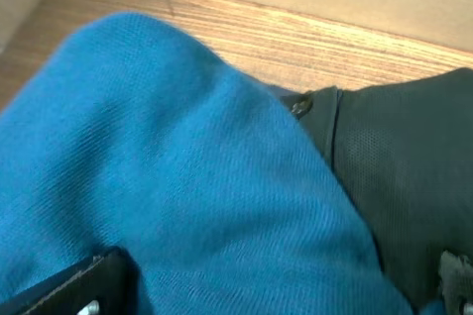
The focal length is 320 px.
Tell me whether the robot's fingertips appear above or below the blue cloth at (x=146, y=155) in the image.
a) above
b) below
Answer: b)
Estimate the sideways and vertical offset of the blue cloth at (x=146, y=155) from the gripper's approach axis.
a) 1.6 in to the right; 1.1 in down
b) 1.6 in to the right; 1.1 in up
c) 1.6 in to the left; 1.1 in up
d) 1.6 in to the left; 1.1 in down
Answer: c)
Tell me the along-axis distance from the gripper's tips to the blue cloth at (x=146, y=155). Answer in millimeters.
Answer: 13 mm.
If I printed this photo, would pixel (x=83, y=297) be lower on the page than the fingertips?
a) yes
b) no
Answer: a)
